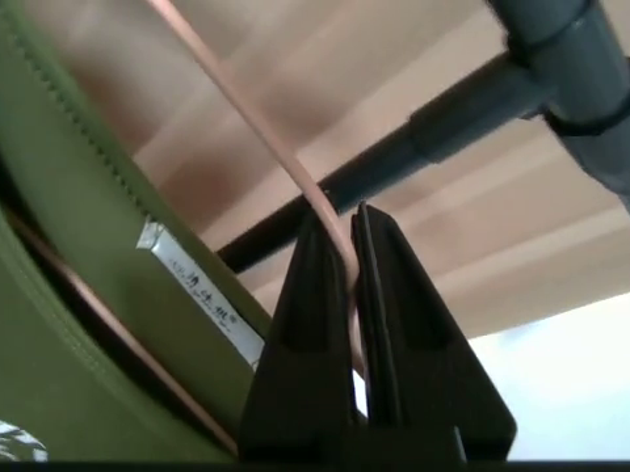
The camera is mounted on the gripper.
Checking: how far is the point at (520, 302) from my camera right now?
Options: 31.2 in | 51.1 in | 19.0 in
31.2 in
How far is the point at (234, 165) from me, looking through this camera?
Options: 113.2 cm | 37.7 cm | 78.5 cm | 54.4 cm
54.4 cm
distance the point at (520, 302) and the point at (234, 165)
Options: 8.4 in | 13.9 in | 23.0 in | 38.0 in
23.0 in
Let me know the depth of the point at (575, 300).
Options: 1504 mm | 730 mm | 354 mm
730 mm
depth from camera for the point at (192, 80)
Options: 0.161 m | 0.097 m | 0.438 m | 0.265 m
0.438 m
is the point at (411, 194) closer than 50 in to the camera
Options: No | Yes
Yes
